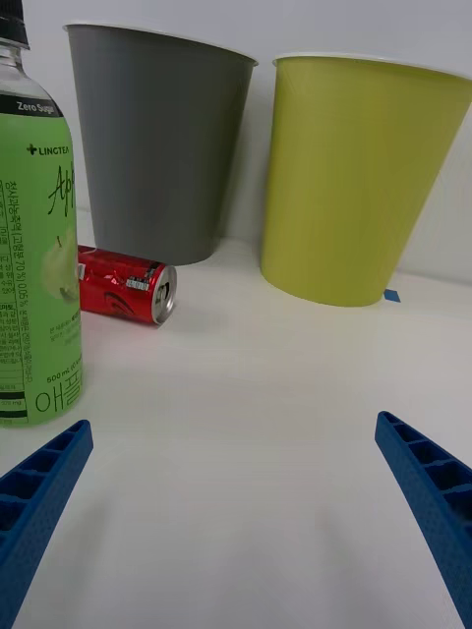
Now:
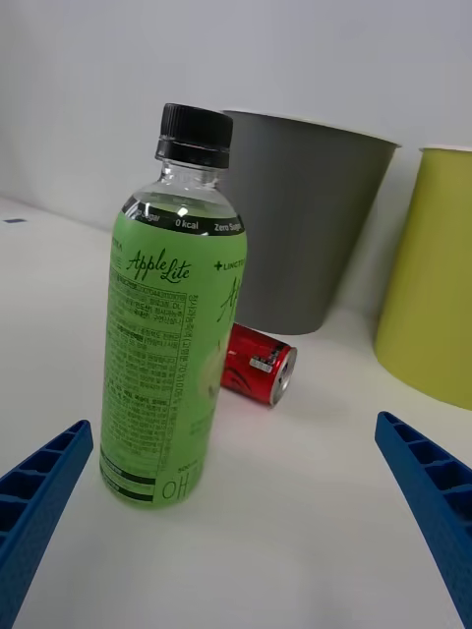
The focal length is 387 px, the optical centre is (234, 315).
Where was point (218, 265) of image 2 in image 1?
[32, 149]
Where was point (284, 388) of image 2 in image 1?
[169, 308]
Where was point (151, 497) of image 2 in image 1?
[25, 413]
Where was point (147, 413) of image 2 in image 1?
out of view
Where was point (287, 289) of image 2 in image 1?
[168, 218]
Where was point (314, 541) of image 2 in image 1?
[196, 425]
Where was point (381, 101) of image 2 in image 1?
[238, 19]
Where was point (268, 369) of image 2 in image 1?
[145, 286]
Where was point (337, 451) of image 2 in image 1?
[222, 354]
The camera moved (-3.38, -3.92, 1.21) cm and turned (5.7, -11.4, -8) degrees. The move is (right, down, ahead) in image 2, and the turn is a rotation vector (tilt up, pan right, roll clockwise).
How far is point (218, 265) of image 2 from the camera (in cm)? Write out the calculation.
Same point in image 1: (32, 149)
Lens distortion: small
With the camera's turn undone = (32, 149) rotated by (-5.7, 11.4, 8) degrees = (146, 184)
Shift in y = 184 − 265 = -81 px
Pixels from centre = 184 − 315 = -131 px
Depth = (focal length × move down − pixels from centre × move ahead) / shift = (387 × (-3.92) − (-131) × 1.21) / (-81) = (-1517.04 − (-158.51)) / (-81) = -1358.53 / (-81) = 16.8 cm
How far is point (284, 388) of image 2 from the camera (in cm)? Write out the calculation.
Same point in image 1: (169, 308)
Lens distortion: small
With the camera's turn undone = (169, 308) rotated by (-5.7, 11.4, 8) degrees = (245, 343)
Shift in y = 343 − 388 = -45 px
Pixels from centre = 343 − 315 = 28 px
Depth = (focal length × move down − pixels from centre × move ahead) / shift = (387 × (-3.92) − 28 × 1.21) / (-45) = (-1517.04 − 33.88) / (-45) = -1550.92 / (-45) = 34.5 cm
